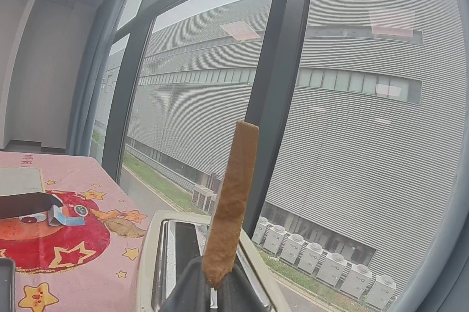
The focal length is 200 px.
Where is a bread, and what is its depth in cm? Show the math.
Position in the image: (231, 203)
Edge pixels: (216, 201), (245, 208)
Apparent size = sqrt((245 - 216)^2 + (208 - 201)^2) = 30 px
Physical size: about 1.3 cm
Depth = focal length * physical size / apparent size = 200 * 1.3 / 30 = 8.7 cm
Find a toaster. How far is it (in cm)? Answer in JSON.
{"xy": [178, 263], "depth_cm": 17.2}
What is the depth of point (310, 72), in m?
0.61
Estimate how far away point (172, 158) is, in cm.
113.1
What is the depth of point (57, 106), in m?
2.99
